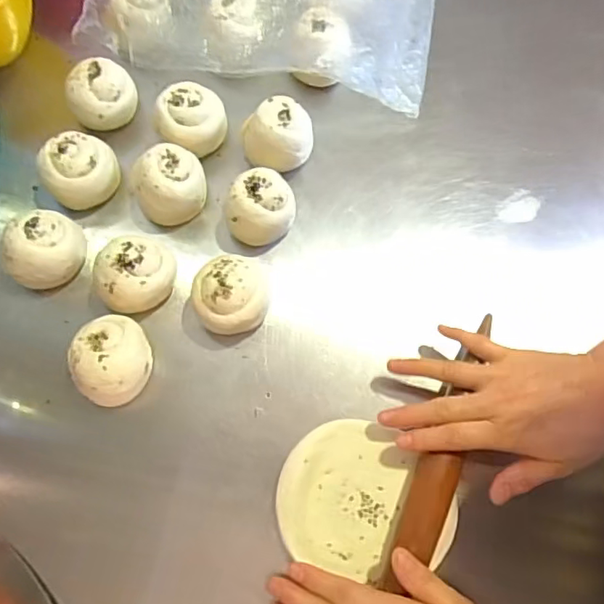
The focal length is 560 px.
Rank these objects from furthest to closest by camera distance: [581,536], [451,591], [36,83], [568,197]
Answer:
1. [36,83]
2. [568,197]
3. [581,536]
4. [451,591]

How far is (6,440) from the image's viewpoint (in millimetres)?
603

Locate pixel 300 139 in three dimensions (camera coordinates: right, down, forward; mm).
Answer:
(-2, -144, 497)

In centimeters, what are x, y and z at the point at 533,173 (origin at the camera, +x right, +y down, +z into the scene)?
(22.1, -12.3, 53.6)

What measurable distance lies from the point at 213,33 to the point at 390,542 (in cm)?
47.4

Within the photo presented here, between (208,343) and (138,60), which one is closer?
(208,343)

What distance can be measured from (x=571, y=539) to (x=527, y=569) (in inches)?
1.83

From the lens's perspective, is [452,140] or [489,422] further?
[452,140]

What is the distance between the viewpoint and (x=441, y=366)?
42.5cm

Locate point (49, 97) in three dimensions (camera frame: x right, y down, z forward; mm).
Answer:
(-278, -225, 619)

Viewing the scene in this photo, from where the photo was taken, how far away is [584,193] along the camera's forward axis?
1.736ft

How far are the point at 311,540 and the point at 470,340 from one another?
19.5 centimetres

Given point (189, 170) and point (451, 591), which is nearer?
point (451, 591)

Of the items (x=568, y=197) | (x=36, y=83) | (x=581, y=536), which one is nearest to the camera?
(x=581, y=536)

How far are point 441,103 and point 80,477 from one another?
559 millimetres

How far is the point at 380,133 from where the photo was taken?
1.816 feet

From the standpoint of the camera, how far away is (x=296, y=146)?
1.636ft

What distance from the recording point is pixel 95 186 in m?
0.50

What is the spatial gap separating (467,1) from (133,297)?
482 mm

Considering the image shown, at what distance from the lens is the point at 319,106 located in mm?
557

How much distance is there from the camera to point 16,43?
55.8 cm

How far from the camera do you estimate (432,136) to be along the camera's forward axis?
54.8cm

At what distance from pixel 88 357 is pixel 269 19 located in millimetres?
354
